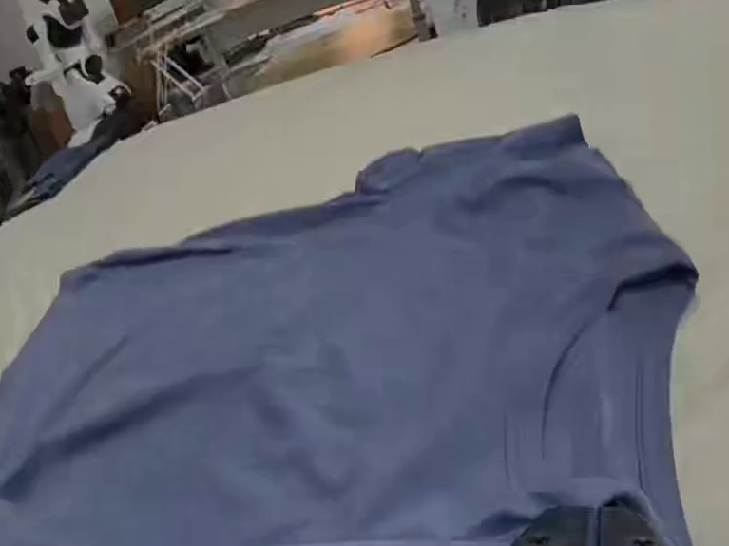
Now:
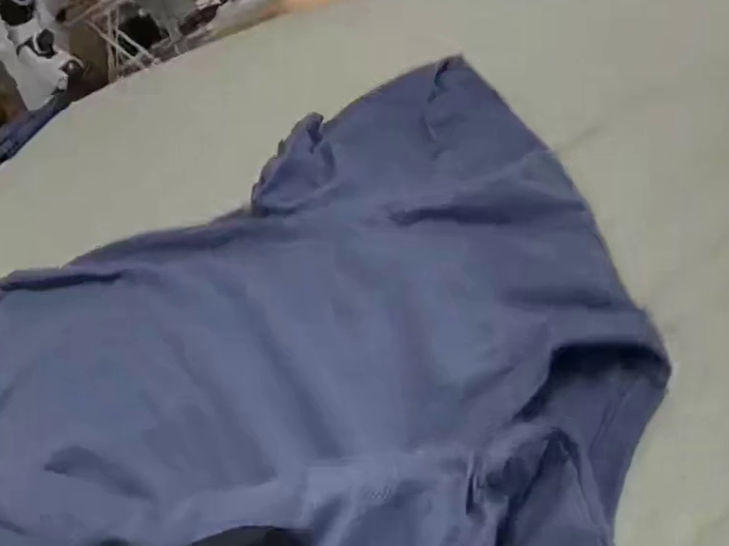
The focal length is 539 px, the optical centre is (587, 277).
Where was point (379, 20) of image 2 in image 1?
[437, 85]
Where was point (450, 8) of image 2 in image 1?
[511, 75]
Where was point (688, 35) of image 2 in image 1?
out of view
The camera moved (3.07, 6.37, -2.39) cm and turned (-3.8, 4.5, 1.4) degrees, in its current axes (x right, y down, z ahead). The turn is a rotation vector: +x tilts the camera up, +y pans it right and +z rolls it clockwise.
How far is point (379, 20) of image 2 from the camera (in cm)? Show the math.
Same point in image 1: (437, 85)
Lens distortion: too large to triangulate
Estimated depth ≈ 66.8 cm
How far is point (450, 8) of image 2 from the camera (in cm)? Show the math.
Same point in image 1: (511, 75)
Lens distortion: too large to triangulate
Estimated depth ≈ 65.4 cm
